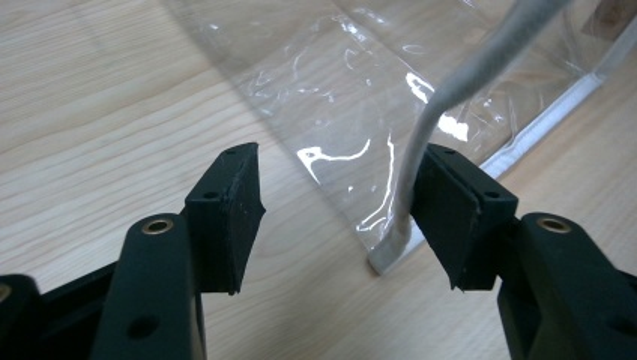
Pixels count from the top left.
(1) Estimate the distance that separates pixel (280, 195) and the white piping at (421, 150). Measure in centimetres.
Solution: 7.6 cm
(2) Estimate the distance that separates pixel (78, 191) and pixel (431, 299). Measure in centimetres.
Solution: 16.4 cm
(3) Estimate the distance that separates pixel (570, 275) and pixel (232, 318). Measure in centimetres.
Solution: 11.1 cm
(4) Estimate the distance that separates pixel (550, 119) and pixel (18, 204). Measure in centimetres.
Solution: 28.0 cm
